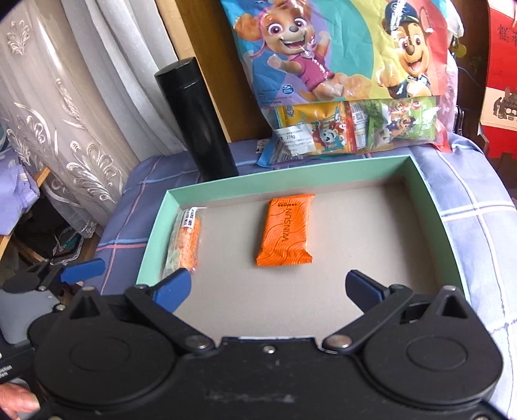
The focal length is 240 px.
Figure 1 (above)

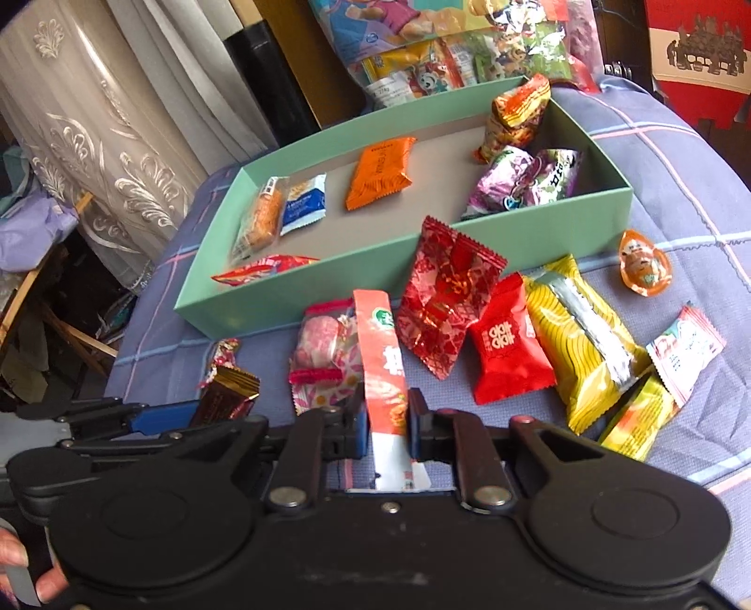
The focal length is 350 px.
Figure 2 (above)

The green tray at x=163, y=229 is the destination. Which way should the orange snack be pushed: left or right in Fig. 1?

Left.

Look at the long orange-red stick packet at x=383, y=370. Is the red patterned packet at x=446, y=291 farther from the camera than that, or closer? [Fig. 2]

Farther.

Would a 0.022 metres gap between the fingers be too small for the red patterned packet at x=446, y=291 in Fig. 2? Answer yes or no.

Yes.

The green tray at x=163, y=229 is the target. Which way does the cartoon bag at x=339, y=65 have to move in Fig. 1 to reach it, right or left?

Left.

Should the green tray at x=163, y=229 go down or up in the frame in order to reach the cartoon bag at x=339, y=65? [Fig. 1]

Up.

